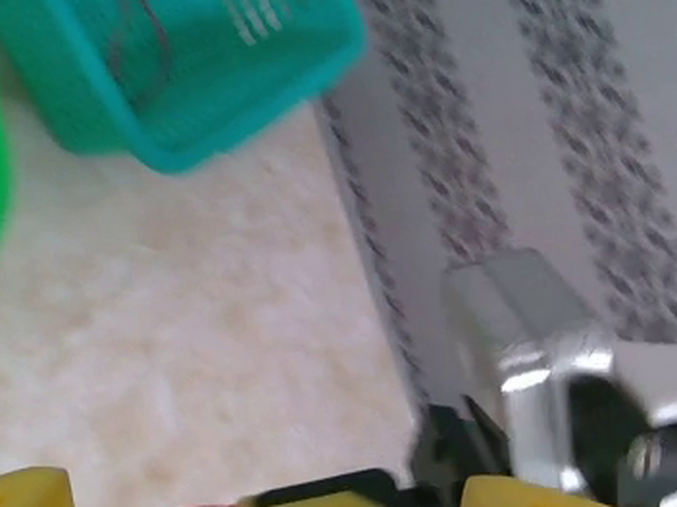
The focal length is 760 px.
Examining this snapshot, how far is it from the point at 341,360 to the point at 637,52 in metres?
0.334

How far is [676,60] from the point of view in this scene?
22.81 inches

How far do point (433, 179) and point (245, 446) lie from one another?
314 millimetres

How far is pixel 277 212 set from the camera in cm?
62.1

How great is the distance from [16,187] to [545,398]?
1.273 ft

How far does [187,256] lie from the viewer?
54.0 cm

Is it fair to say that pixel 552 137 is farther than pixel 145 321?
Yes

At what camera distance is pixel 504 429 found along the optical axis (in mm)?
150

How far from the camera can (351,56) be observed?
1.844ft

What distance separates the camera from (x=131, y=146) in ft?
1.290

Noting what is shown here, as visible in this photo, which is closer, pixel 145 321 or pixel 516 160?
pixel 145 321

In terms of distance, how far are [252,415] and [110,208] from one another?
0.184 m

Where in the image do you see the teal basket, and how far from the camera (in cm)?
(220, 133), 44.1 cm

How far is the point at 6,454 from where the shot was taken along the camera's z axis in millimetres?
410

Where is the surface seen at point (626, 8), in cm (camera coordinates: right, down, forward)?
(21.7, -18.6, 59.1)

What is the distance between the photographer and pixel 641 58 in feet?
1.946

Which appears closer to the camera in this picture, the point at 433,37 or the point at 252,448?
the point at 252,448

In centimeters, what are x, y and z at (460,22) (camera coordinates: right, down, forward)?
(10.6, -20.3, 67.0)
